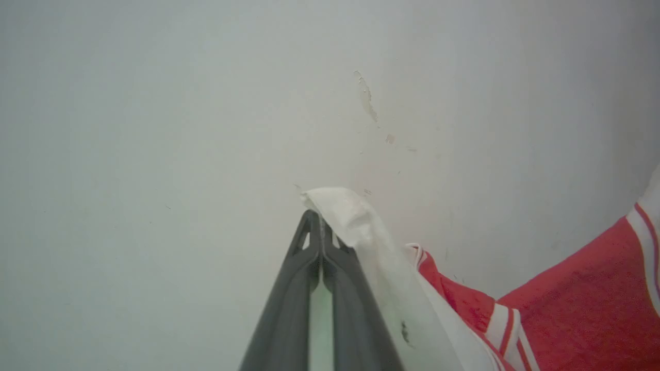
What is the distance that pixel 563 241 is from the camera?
50.4 centimetres

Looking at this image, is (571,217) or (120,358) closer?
(120,358)

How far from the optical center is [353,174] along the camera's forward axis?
0.43m

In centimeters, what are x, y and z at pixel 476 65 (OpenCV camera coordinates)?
(25.1, -19.6, 42.6)

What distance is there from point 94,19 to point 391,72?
433 millimetres

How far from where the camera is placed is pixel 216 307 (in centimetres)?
39.8

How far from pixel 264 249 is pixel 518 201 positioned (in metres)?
0.47

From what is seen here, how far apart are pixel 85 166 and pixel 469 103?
0.59 meters

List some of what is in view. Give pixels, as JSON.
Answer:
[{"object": "white sleeve", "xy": [345, 211]}]

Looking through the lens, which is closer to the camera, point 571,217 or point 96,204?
point 96,204

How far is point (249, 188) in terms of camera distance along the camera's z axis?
401 mm

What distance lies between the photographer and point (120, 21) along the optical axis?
0.35 m

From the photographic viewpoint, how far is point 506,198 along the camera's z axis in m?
0.47

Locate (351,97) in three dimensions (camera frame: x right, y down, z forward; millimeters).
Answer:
(36, -128, 393)

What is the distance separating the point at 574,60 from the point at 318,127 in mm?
526

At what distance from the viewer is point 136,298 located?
1.233 ft

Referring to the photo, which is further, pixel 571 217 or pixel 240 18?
pixel 571 217

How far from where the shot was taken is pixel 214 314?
1.307ft
